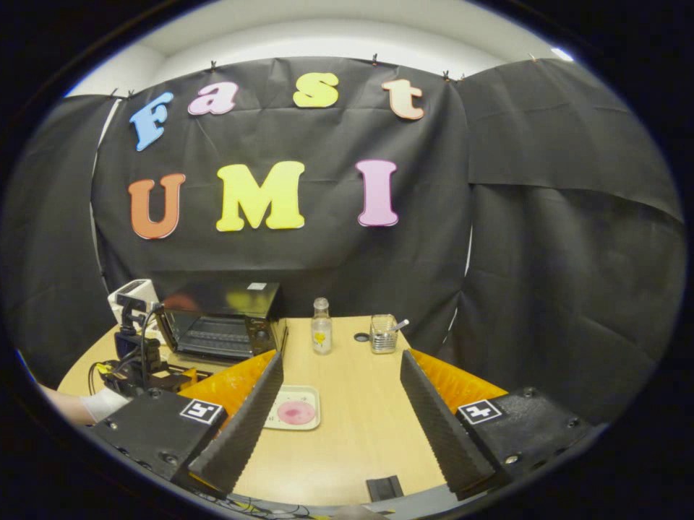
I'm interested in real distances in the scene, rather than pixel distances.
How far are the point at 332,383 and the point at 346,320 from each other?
0.352m

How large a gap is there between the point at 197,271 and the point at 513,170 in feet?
4.364

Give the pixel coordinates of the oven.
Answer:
(221,318)

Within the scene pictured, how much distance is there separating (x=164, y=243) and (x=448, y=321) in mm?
1373

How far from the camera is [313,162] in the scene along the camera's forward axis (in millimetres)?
814

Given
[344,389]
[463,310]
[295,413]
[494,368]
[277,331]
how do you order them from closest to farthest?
[295,413], [344,389], [277,331], [494,368], [463,310]

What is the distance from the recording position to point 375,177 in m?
0.848

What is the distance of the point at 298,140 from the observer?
78.5cm

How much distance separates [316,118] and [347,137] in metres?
0.165

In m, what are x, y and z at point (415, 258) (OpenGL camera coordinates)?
(0.288, 0.010, -0.946)

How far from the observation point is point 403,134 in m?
0.828

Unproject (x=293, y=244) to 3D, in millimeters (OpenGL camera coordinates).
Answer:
(-205, 68, -864)

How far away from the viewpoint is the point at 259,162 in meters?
0.780

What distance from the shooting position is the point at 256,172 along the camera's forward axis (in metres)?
0.787

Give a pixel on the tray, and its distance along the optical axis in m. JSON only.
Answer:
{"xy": [293, 413], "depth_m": 0.388}

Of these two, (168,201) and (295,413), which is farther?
(168,201)

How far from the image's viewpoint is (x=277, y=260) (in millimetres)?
867

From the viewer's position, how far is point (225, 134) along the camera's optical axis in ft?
2.357

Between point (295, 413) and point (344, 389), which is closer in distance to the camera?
point (295, 413)
